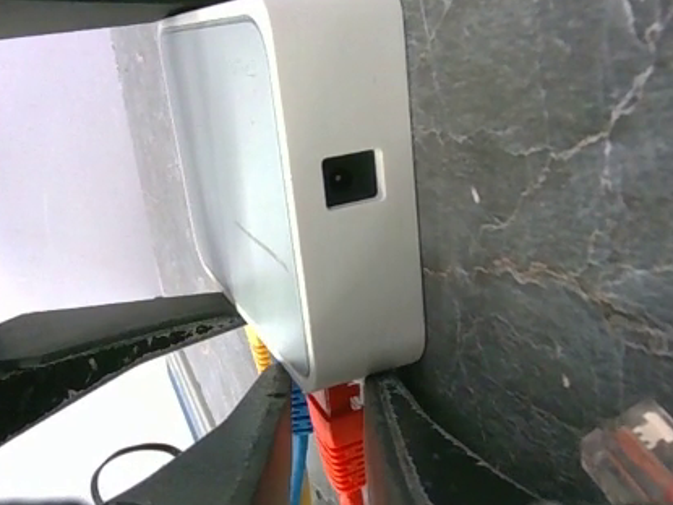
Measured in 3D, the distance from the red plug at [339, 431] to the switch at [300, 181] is 5.7 cm.
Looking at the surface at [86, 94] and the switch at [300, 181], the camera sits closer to the switch at [300, 181].
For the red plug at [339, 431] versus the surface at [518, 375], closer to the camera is the surface at [518, 375].
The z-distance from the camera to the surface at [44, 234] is 59.7 cm.
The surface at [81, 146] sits 58.3 cm from the camera.
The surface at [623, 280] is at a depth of 7.7 cm.
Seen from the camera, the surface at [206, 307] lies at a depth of 17.7 cm.
